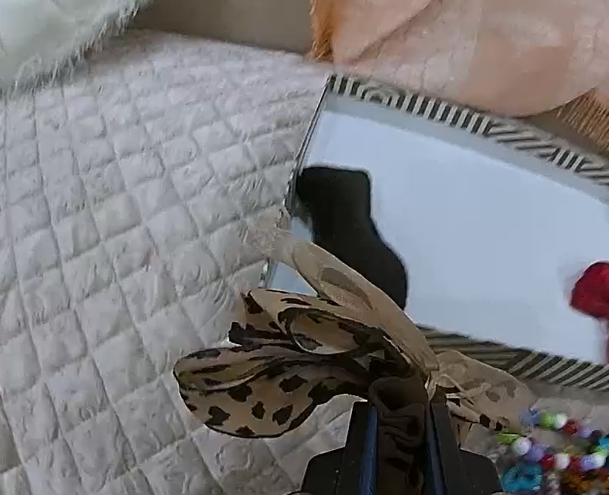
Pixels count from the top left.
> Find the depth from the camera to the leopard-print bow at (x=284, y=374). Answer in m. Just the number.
0.118
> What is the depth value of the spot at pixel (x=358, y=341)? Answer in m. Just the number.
0.120
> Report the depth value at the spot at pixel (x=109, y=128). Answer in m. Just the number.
0.350
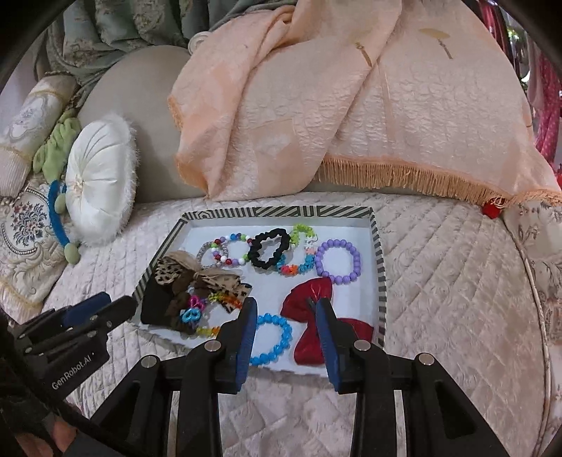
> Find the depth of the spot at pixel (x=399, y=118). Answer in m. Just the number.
0.257
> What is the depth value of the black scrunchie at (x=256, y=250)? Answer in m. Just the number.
0.302
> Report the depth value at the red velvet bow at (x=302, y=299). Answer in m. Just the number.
0.234
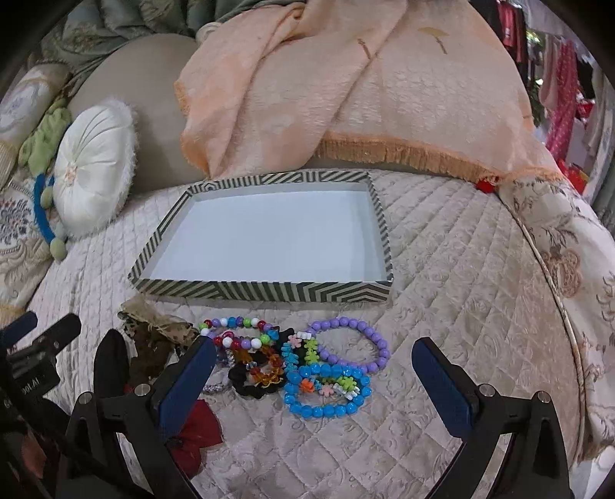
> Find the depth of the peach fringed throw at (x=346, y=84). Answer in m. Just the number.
0.311
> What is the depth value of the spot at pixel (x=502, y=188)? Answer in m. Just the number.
0.385
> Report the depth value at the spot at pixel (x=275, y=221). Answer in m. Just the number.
0.342
